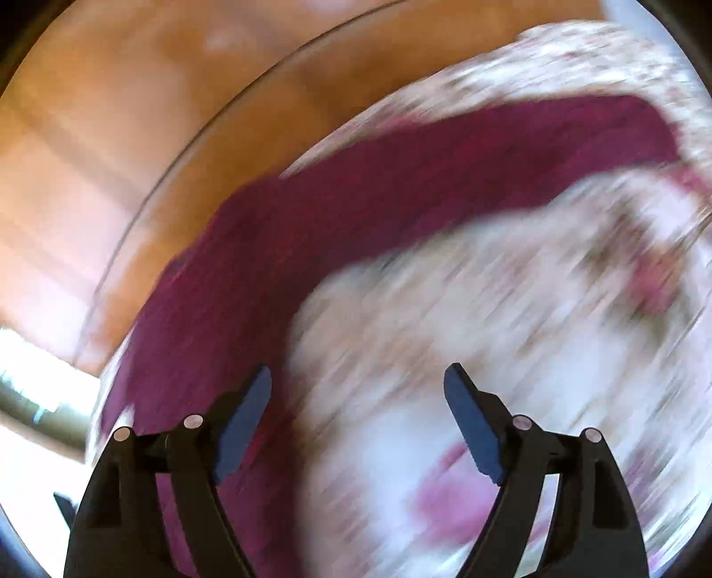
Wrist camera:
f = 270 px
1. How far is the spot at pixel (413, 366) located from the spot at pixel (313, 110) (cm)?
about 42.0 centimeters
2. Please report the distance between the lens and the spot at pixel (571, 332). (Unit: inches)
about 4.5 inches
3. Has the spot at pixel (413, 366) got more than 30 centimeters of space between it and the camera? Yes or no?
no
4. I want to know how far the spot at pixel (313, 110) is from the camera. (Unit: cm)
about 36.6 centimeters
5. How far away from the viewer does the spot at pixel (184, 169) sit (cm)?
about 37.4 centimeters
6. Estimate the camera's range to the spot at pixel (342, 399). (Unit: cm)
about 15.9 centimeters
